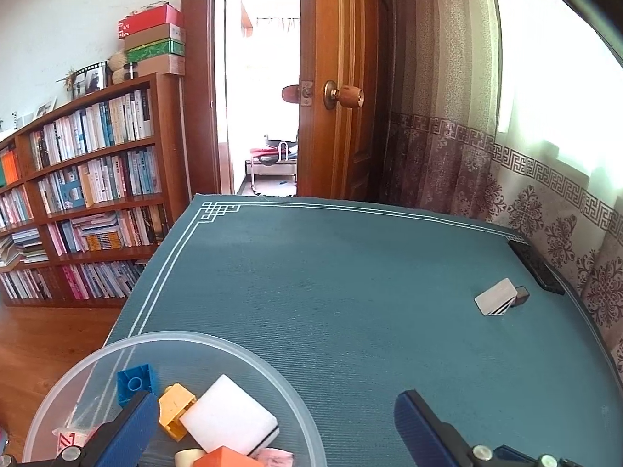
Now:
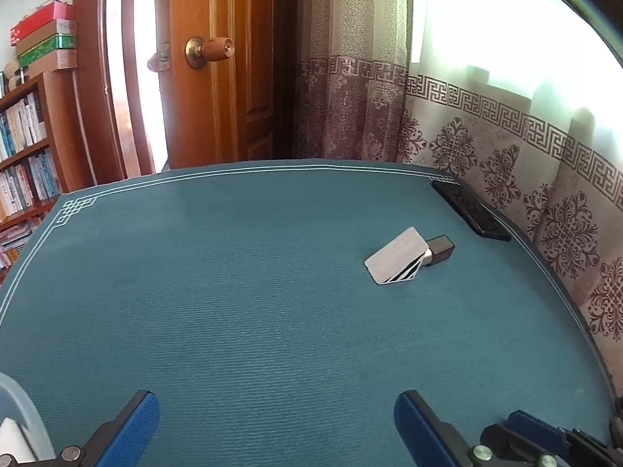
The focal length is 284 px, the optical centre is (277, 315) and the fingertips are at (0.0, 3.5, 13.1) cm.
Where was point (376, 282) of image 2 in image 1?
[483, 314]
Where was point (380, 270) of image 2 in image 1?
[485, 306]
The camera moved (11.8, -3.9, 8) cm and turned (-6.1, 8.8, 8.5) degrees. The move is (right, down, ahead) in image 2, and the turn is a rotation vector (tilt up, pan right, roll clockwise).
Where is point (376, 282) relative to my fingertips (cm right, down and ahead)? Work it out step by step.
Match in image 1: (483, 314)
Lens distortion: too large to triangulate
Depth ≈ 24.3 cm
Right of the camera ≈ 9.0 cm
Down from the camera ≈ -2.9 cm
Offset = (right, down, depth) − fingertips = (9.0, -2.9, 24.3) − (0.0, 3.5, 13.1) = (9.0, -6.4, 11.2) cm
Between the fingers? no
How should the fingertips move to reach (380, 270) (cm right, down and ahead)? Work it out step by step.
Match in image 1: (485, 306)
Lens distortion: too large to triangulate
Depth ≈ 24.2 cm
Right of the camera ≈ 9.3 cm
Down from the camera ≈ -4.0 cm
Offset = (right, down, depth) − fingertips = (9.3, -4.0, 24.2) − (0.0, 3.5, 13.1) = (9.3, -7.5, 11.1) cm
Between the fingers? no
